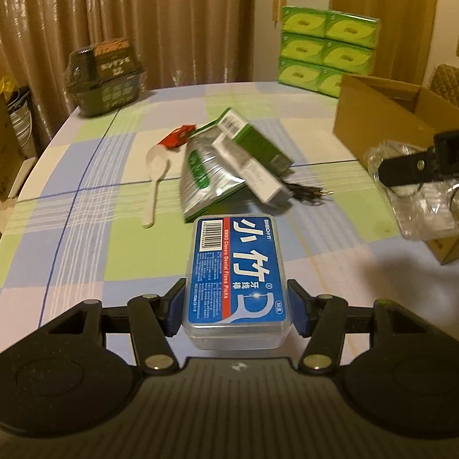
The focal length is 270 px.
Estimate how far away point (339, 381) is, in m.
0.054
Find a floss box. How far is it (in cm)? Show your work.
Position in the image: (236, 278)
Edges: (185, 283), (286, 280)
Size in the image = √((286 - 185)² + (283 - 280)²) = 101 px
Real size ≈ 5.2 cm
Distance = focal length · real size / size in the image = 270 · 5.2 / 101 = 13.9 cm
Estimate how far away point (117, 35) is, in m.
1.092
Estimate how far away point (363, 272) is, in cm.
26.1
